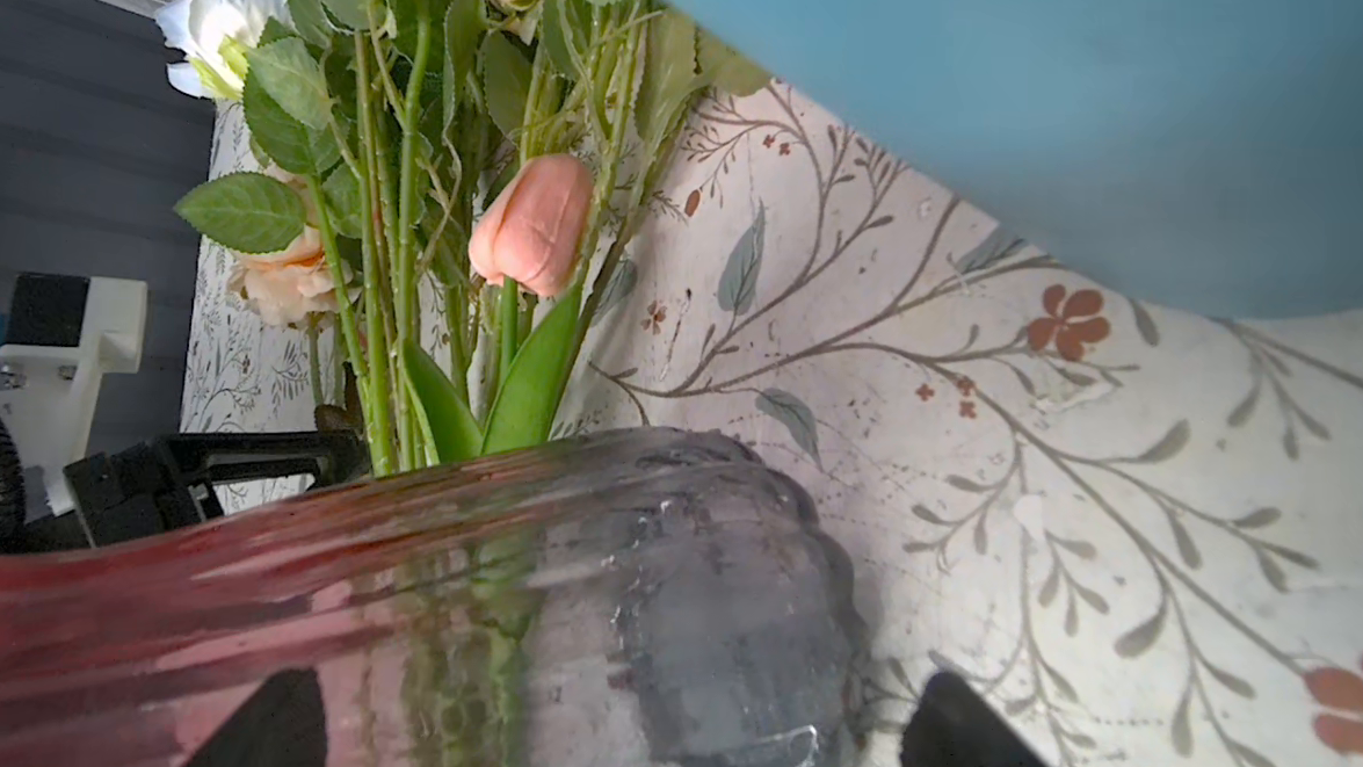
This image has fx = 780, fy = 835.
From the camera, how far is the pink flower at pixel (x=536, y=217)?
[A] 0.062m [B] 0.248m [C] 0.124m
[B]
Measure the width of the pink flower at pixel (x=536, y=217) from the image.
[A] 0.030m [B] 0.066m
[A]
